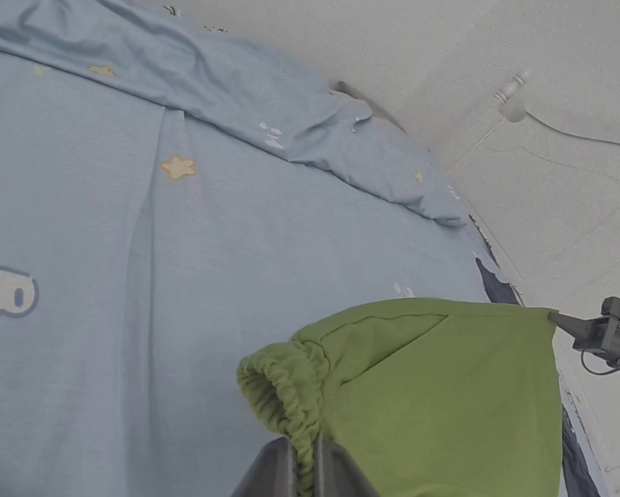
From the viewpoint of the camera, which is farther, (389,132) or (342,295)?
(389,132)

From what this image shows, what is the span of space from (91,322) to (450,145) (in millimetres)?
1401

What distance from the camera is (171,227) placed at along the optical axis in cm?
22.2

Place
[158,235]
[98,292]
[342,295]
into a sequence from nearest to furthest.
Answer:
1. [98,292]
2. [158,235]
3. [342,295]

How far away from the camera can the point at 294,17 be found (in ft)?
3.767

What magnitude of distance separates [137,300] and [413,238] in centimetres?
47.9

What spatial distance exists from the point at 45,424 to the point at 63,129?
23.8cm

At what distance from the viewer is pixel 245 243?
26.2 centimetres

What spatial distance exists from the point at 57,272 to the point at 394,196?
0.562 meters

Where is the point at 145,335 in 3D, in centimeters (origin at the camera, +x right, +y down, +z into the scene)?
(-9.5, 4.8, 15.7)

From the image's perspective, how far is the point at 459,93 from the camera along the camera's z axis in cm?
130.9

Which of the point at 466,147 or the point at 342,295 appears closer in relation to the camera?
the point at 342,295

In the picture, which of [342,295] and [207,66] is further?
[207,66]

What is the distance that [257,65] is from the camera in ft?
1.544

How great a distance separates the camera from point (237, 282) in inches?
8.98

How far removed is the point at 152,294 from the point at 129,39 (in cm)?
34.2

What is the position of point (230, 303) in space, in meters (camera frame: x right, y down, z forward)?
(-0.056, 0.038, 0.210)

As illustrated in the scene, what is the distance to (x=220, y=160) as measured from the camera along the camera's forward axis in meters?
0.324

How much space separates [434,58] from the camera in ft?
4.710

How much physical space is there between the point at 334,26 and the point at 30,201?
145.3cm

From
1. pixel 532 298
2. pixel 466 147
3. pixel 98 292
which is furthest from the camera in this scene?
pixel 466 147

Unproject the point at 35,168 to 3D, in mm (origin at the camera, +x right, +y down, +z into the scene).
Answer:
(-199, -64, 174)

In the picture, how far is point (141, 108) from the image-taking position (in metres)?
0.302
